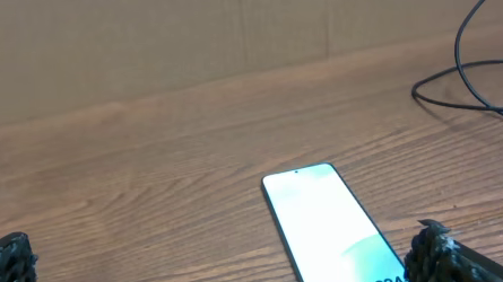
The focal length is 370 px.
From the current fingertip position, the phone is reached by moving 10.3 cm right, 14.2 cm down and 12.8 cm forward.
